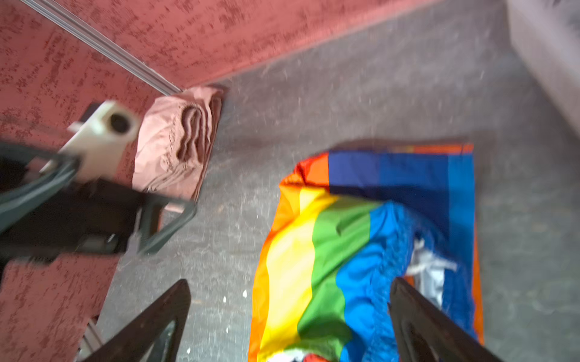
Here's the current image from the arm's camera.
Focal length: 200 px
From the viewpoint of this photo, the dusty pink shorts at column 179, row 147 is 19 inches away.
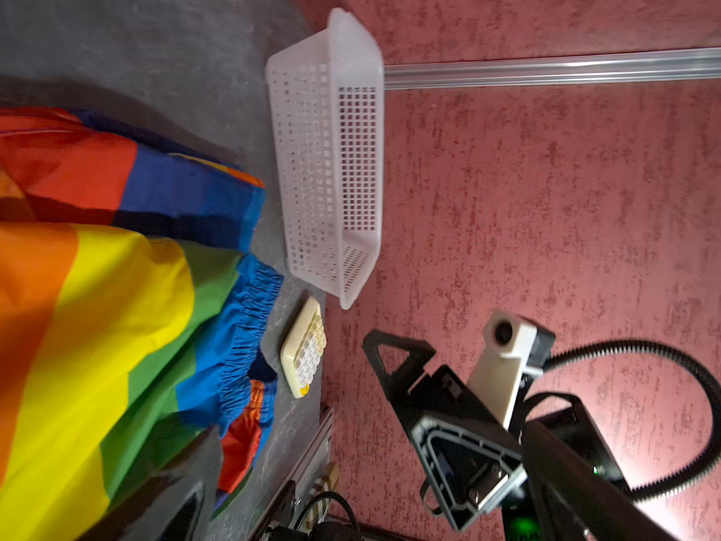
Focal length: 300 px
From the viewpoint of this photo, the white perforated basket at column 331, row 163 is 14 inches away.
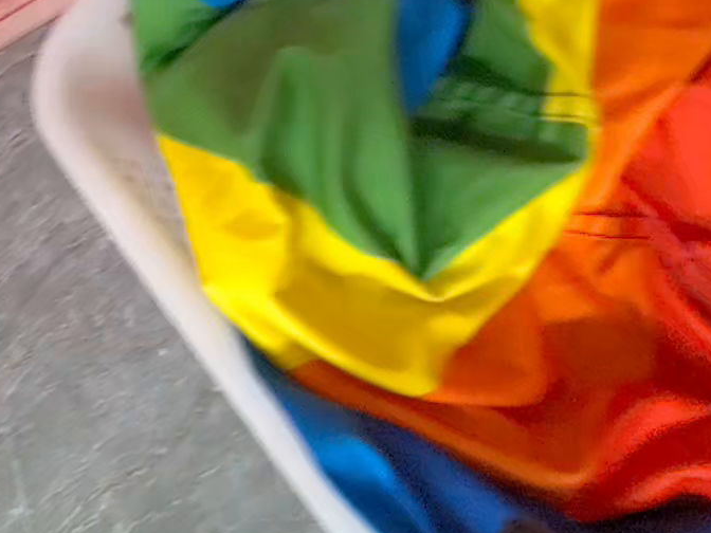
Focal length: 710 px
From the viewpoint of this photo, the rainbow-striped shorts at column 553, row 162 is 10 inches away.
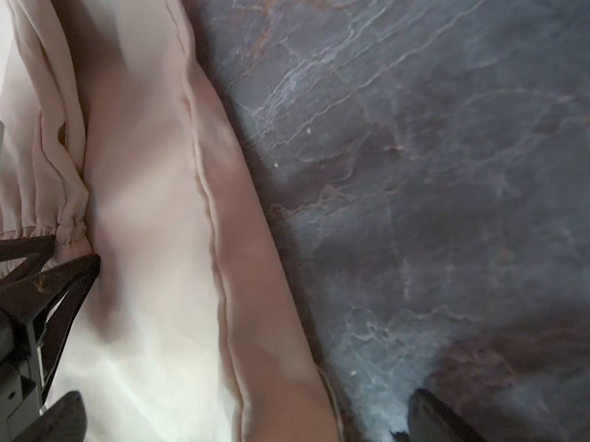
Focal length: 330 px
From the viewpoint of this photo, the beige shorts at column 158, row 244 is 6 inches away.
